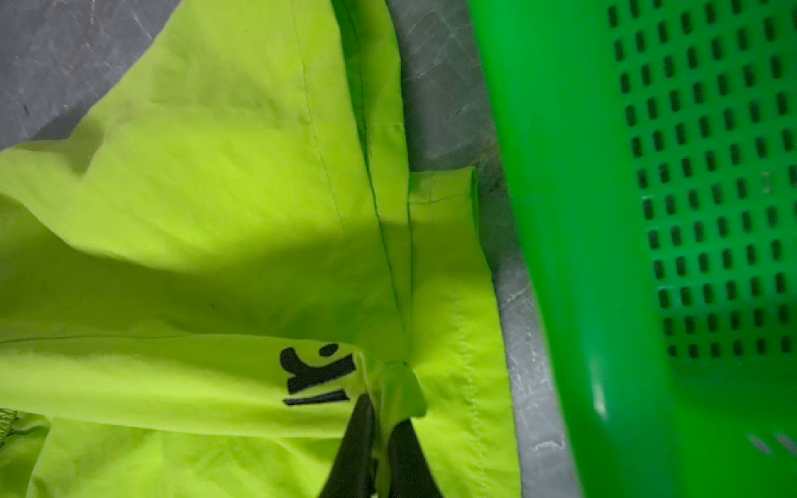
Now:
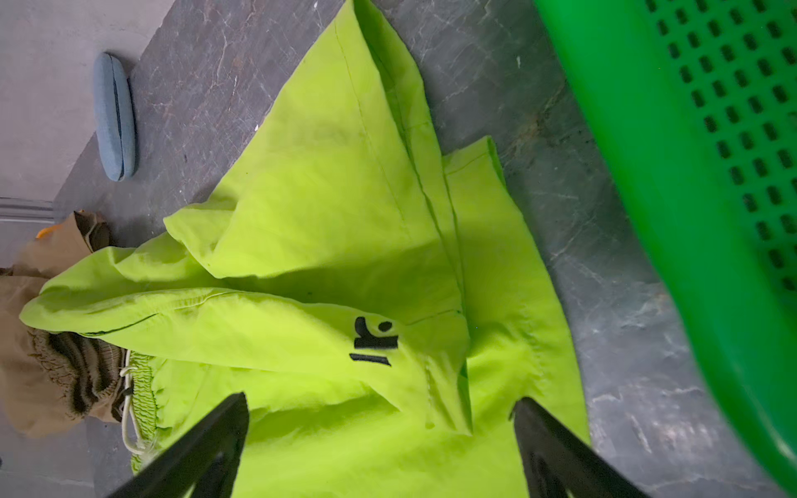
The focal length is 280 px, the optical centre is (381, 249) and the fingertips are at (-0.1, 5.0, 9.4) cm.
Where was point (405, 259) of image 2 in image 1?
[342, 291]
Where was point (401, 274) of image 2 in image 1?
[336, 309]
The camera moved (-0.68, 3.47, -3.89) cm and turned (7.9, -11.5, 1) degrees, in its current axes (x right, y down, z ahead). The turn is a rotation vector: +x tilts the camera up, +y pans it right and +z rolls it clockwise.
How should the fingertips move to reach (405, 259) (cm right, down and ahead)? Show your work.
In image 1: (342, 291)
Lens distortion: small
Corrected for the turn = (342, 291) rotated by (-7.9, 11.5, -1) degrees = (399, 331)
Disparity in y = 331 − 259 = 72 px
Pixels from centre = 331 − 249 = 82 px
Depth = (focal length × move down − pixels from centre × move ahead) / disparity = (280 × 3.47 − 82 × (-3.89)) / 72 = (971.6 − (-318.98)) / 72 = 1290.58 / 72 = 17.9 cm
Right of the camera = (x − centre x) × depth / focal length = (405 − 381) × 17.9 / 280 = 1.5 cm
Down from the camera = (y − centre y) × depth / focal length = (259 − 249) × 17.9 / 280 = 0.6 cm
From the fingertips = (right, down, depth) − fingertips = (1.5, 0.6, 17.9) − (-0.1, 5.0, 9.4) = (1.6, -4.4, 8.5) cm
Is that point where the fingertips would close? no
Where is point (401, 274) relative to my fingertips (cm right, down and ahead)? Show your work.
In image 1: (336, 309)
Lens distortion: small
Corrected for the turn = (336, 309) rotated by (-7.9, 11.5, -1) degrees = (393, 350)
Disparity in y = 350 − 274 = 76 px
Pixels from centre = 350 − 249 = 101 px
Depth = (focal length × move down − pixels from centre × move ahead) / disparity = (280 × 3.47 − 101 × (-3.89)) / 76 = (971.6 − (-392.89)) / 76 = 1364.49 / 76 = 18.0 cm
Right of the camera = (x − centre x) × depth / focal length = (401 − 381) × 18.0 / 280 = 1.3 cm
Down from the camera = (y − centre y) × depth / focal length = (274 − 249) × 18.0 / 280 = 1.6 cm
From the fingertips = (right, down, depth) − fingertips = (1.3, 1.6, 18.0) − (-0.1, 5.0, 9.4) = (1.4, -3.4, 8.6) cm
Is that point where the fingertips would close? no
